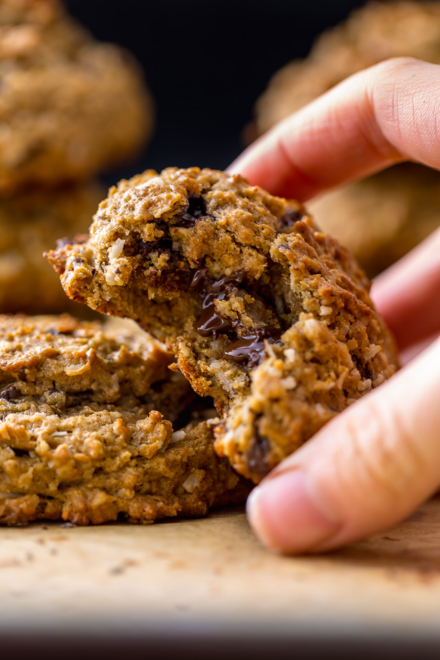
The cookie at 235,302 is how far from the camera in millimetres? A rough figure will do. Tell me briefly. Close to 197 mm.
